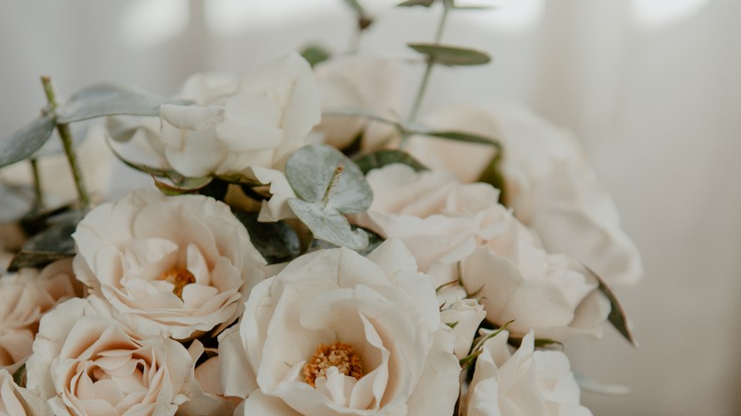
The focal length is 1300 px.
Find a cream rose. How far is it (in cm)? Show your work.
Position in the image: (340, 356)
Edge pixels: (226, 393), (440, 321)
Size in pixels = sqrt((440 - 226)**2 + (393 - 321)**2) = 226 px
Actual size ~ 5.8 cm
Distance from the camera = focal length * actual size / size in pixels = 1300 * 5.8 / 226 = 33.4 cm
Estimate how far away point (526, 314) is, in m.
0.380
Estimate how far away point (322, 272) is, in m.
0.341
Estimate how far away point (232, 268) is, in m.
0.362
